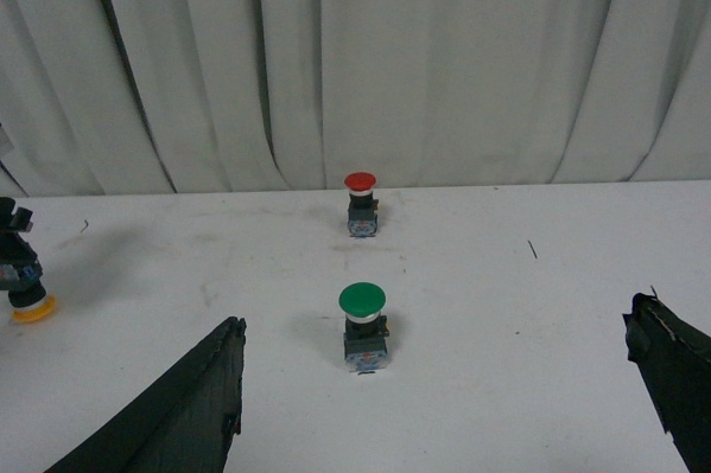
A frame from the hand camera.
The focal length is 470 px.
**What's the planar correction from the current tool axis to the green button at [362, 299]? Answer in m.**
Left 0.023 m; down 0.179 m

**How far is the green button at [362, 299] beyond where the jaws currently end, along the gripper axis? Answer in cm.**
Approx. 21.7 cm

